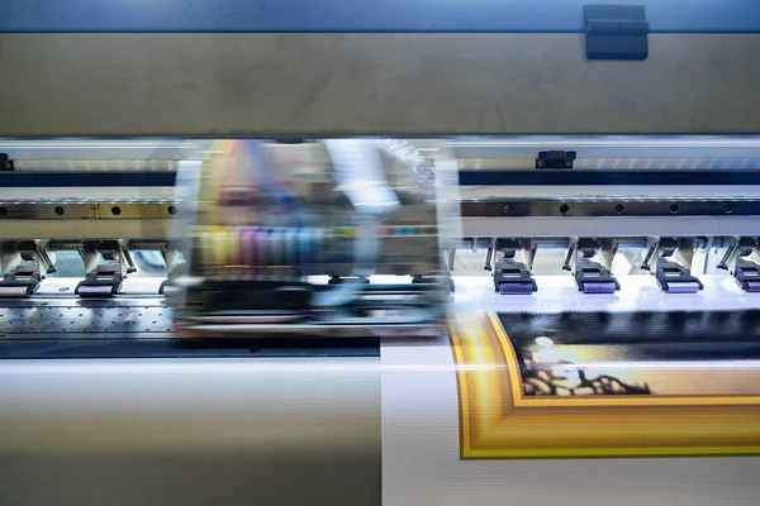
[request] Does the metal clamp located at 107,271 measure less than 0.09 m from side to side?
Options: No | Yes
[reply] Yes
